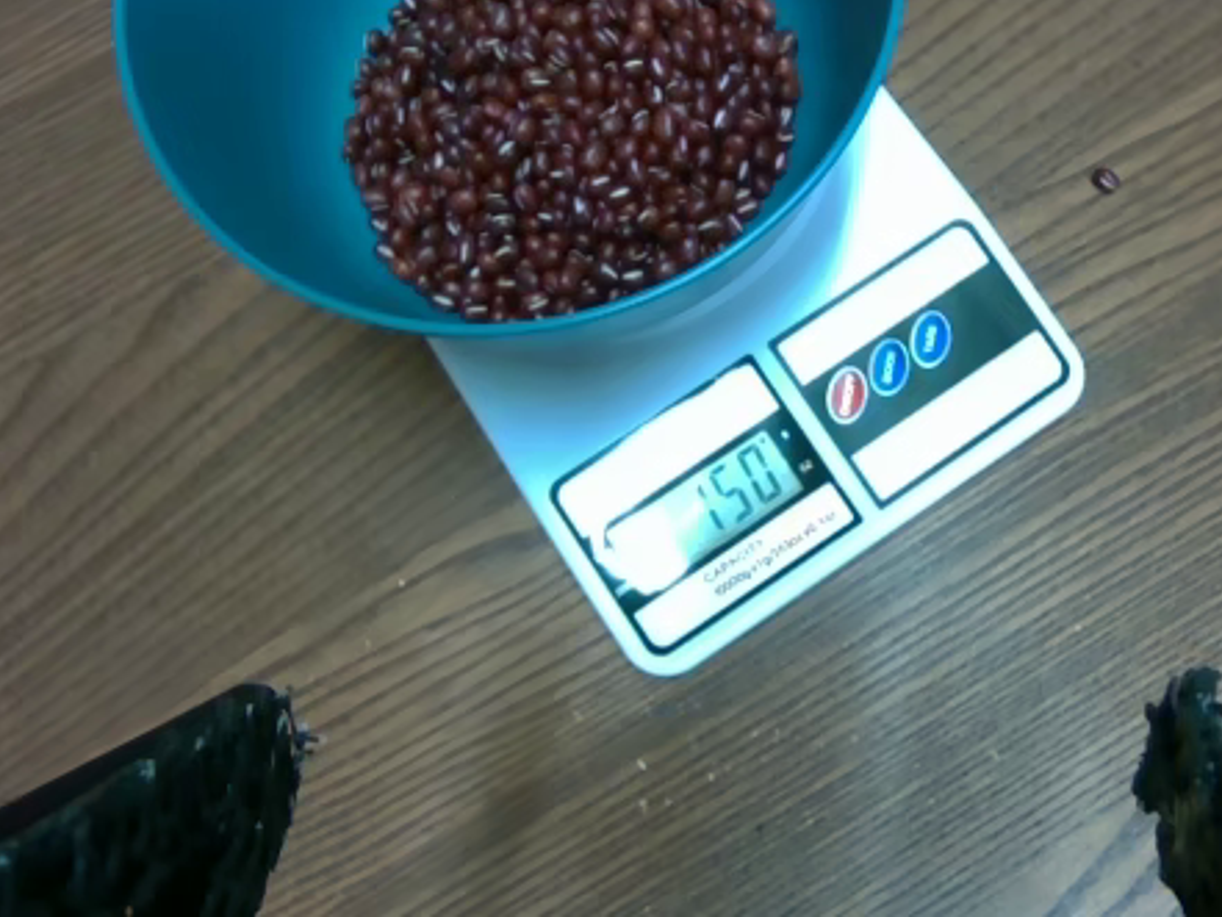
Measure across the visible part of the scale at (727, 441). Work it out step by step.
Real size: about 15.3 cm
Edges: (538, 520), (992, 227)
Apparent size = sqrt((992 - 538)^2 + (520 - 227)^2) = 540 px
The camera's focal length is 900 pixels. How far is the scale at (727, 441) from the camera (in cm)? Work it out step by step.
Depth = focal length * real size / apparent size = 900 * 15.3 / 540 = 25.5 cm
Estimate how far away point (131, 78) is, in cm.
18.1
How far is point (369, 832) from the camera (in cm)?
25.1
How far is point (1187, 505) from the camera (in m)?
0.26
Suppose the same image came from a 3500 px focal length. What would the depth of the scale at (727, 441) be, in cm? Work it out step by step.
Depth = focal length * real size / apparent size = 3500 * 15.3 / 540 = 99.2 cm
